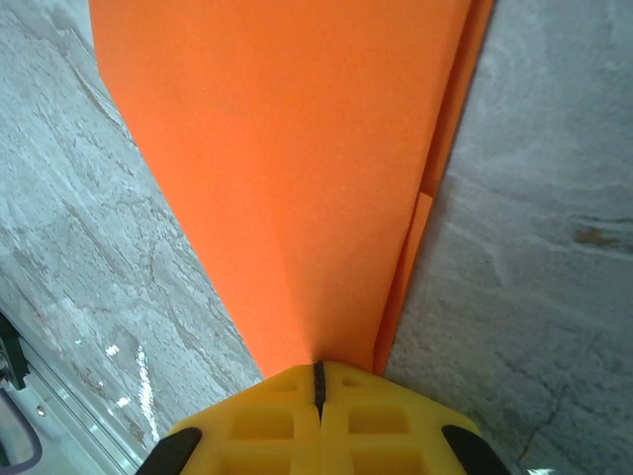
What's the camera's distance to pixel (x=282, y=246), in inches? 3.4 inches
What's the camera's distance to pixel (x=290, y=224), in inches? 3.2 inches
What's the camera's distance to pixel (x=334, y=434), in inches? 2.4 inches
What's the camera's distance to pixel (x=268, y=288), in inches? 3.7 inches
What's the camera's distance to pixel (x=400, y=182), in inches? 2.6 inches
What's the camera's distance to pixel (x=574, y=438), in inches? 2.5 inches
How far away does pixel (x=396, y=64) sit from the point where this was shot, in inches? 2.3 inches
